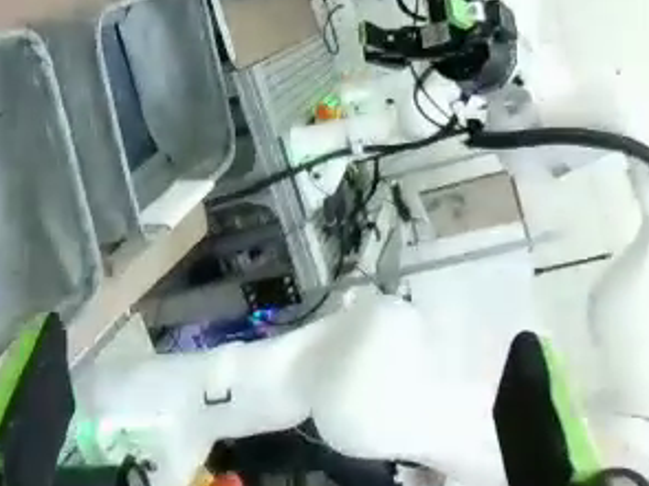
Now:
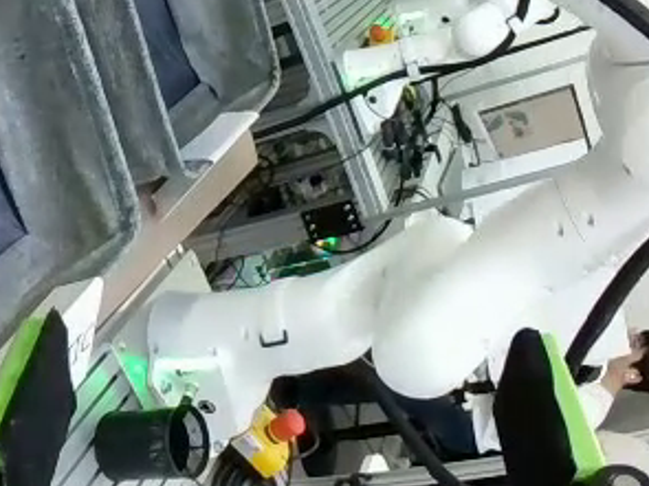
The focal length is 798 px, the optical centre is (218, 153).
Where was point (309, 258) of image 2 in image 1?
[246, 328]
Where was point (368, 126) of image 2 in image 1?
[311, 201]
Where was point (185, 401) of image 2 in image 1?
[129, 459]
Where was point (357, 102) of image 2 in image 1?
[301, 177]
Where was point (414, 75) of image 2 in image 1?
[358, 154]
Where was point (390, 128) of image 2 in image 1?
[332, 204]
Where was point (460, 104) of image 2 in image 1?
[401, 184]
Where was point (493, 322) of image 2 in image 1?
[432, 389]
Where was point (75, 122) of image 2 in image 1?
[46, 180]
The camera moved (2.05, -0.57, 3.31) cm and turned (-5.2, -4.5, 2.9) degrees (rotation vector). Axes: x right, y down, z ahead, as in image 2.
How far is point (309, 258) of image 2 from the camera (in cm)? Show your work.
In image 1: (246, 328)
Lens distortion: small
With the camera's turn undone = (246, 328) rotated by (5.2, 4.5, -2.9) degrees = (315, 251)
Parallax in y = 251 − 258 = -7 px, too small to triangulate
Depth ≈ 171.7 cm
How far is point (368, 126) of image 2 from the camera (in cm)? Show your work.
In image 1: (311, 201)
Lens distortion: small
With the camera's turn undone = (311, 201) rotated by (5.2, 4.5, -2.9) degrees = (376, 122)
Parallax in x = 376 − 368 = 8 px, too small to triangulate
Depth ≈ 162.5 cm
